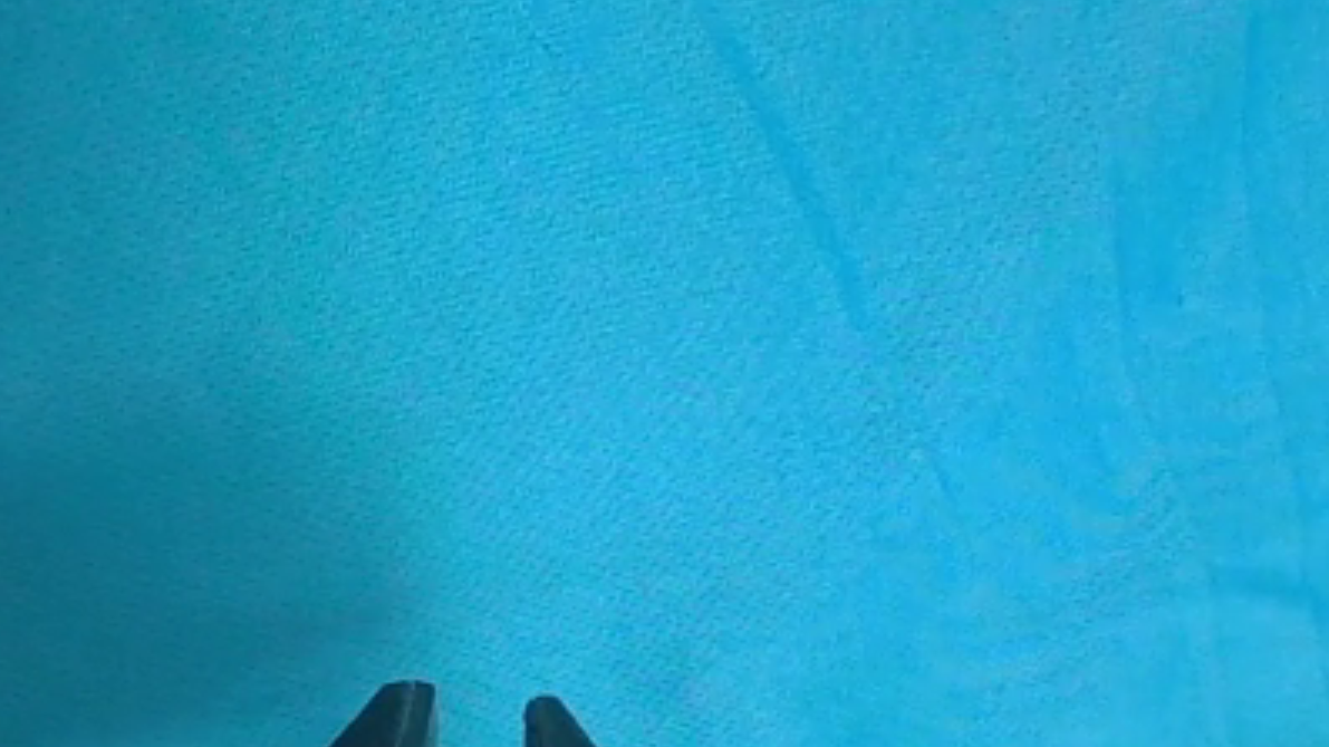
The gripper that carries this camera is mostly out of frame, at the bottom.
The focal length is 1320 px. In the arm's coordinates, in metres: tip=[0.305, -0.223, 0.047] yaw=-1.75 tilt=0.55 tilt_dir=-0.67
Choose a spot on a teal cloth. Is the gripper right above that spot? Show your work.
Teal cloth: at (878, 273)
Going straight down, the gripper lands at: (414, 619)
Offset right in the picture ≈ 0.062 m
Offset up in the picture ≈ 0.044 m
Picture right, in the arm's axes = (cos(yaw), sin(yaw)) = (cos(-1.75), sin(-1.75)) = (-0.178, -0.984)
Picture up, in the arm's axes = (-sin(yaw), cos(yaw)) = (0.984, -0.178)
Move = offset right × picture right + offset up × picture up = 0.062 × (-0.178, -0.984) + 0.044 × (0.984, -0.178) = (0.032, -0.069) m
New position = tip + move = (0.305, -0.223) + (0.032, -0.069) = (0.337, -0.292) m
Length of the move = √(0.032² + (-0.069)²) = 0.076 m
Lined up (within 0.02 m)? 0.076 ≥ 0.02, so no
